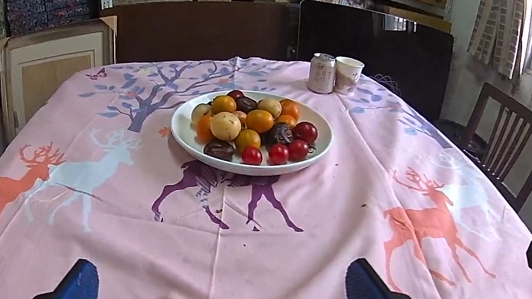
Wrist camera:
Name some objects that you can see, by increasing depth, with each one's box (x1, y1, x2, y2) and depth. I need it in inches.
- red cherry tomato: [241, 147, 263, 165]; 16.0 in
- beige round fruit: [210, 112, 242, 141]; 16.3 in
- brown dried date: [203, 139, 235, 161]; 16.3 in
- red cherry tomato: [268, 144, 290, 165]; 16.5 in
- red cherry tomato: [288, 139, 309, 161]; 16.8 in
- orange cherry tomato: [246, 109, 275, 134]; 17.2 in
- red cherry tomato: [293, 122, 318, 145]; 18.0 in
- orange cherry tomato: [196, 114, 214, 144]; 18.0 in
- beige round fruit: [211, 96, 237, 116]; 18.5 in
- beige round fruit: [257, 99, 282, 119]; 18.8 in
- white plate: [171, 91, 332, 176]; 18.9 in
- orange cherry tomato: [281, 99, 300, 120]; 19.9 in
- white paper cup: [335, 56, 365, 96]; 25.8 in
- silver beverage can: [307, 53, 336, 94]; 26.7 in
- framed picture: [1, 17, 116, 142]; 48.1 in

